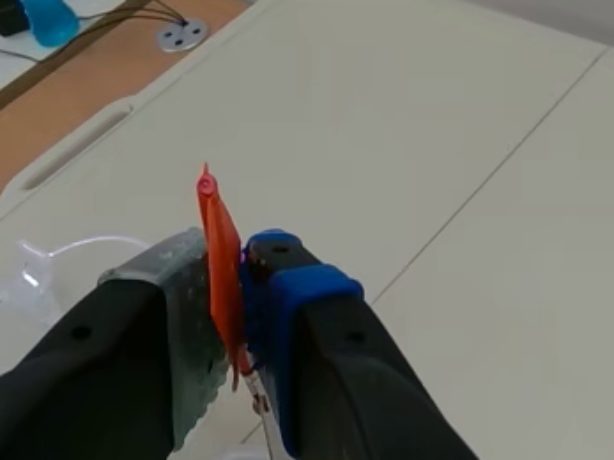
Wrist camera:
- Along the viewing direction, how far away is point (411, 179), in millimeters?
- That's 436mm.
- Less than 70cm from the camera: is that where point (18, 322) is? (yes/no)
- Yes
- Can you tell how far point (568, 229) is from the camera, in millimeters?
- Approximately 389mm.
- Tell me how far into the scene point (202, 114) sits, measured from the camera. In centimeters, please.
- About 51.5cm.
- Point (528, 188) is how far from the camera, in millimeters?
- About 412mm from the camera.
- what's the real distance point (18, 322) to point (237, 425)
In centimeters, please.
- 16.5cm
